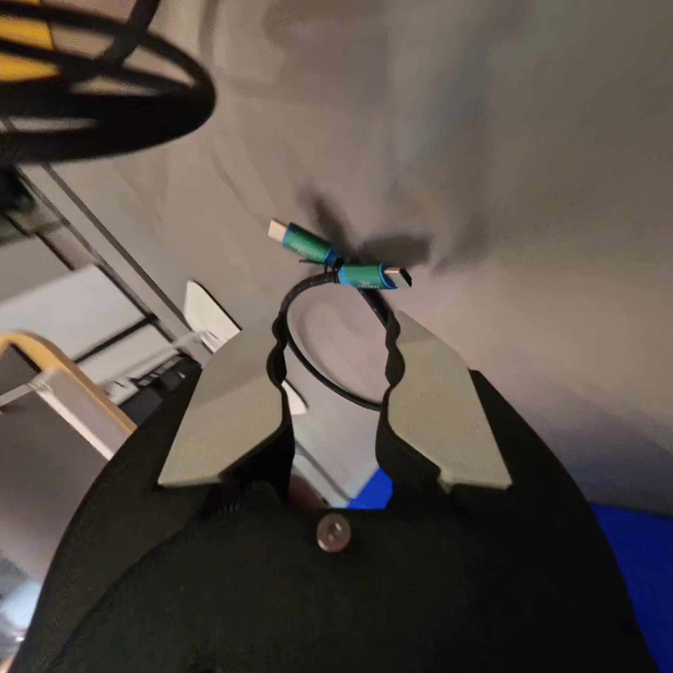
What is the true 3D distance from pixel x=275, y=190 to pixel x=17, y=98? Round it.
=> approximately 5 inches
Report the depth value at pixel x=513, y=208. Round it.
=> approximately 4 inches
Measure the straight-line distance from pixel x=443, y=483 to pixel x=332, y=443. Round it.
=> approximately 14 inches
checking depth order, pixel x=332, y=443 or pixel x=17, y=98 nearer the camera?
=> pixel x=17, y=98
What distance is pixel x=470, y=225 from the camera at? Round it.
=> approximately 5 inches
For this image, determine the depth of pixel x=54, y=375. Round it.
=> approximately 11 inches
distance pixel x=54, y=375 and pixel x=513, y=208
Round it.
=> approximately 16 inches
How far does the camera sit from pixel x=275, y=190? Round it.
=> approximately 7 inches
